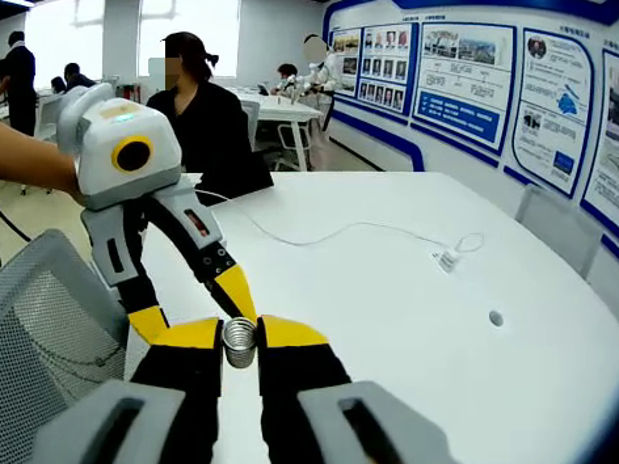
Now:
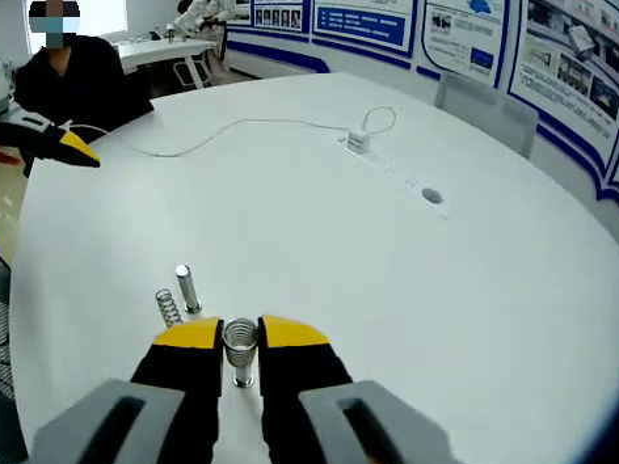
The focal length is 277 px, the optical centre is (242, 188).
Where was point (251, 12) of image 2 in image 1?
[356, 84]
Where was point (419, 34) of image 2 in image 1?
[510, 132]
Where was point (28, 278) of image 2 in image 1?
hidden
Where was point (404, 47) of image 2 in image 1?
[495, 145]
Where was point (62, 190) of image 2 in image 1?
hidden
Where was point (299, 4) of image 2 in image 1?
[403, 85]
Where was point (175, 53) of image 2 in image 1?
[282, 115]
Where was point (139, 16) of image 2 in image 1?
[250, 66]
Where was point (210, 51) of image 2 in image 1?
[315, 120]
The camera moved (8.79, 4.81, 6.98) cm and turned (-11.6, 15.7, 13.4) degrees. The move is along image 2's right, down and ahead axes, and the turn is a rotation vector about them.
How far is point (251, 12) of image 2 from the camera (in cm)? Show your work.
Same point in image 1: (356, 84)
Lens distortion: too large to triangulate
Depth by eye ~ 327.8 cm
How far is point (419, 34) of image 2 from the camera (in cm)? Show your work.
Same point in image 1: (510, 132)
Lens distortion: too large to triangulate
Depth by eye ~ 154.9 cm
